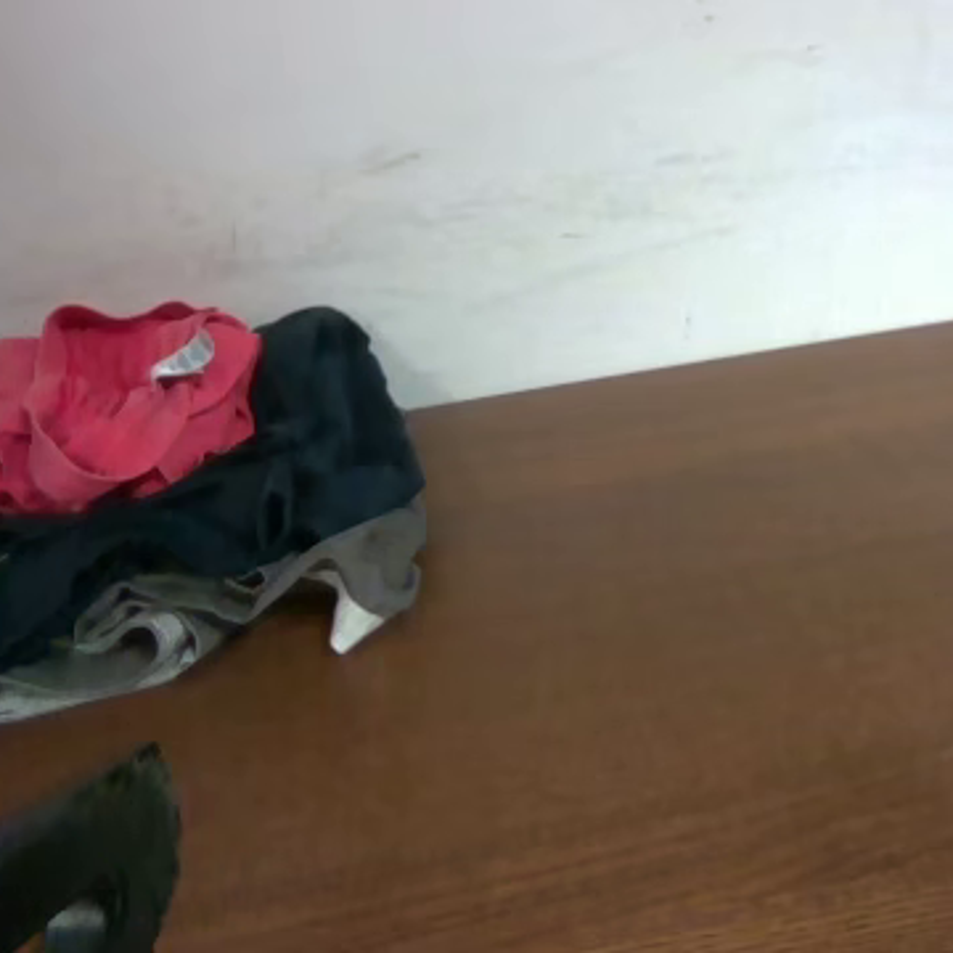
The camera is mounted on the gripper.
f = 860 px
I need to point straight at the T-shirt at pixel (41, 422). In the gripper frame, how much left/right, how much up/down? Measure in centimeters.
left by 26.2 centimeters; down by 8.1 centimeters

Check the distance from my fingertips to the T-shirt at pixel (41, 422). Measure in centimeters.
40.7 centimeters

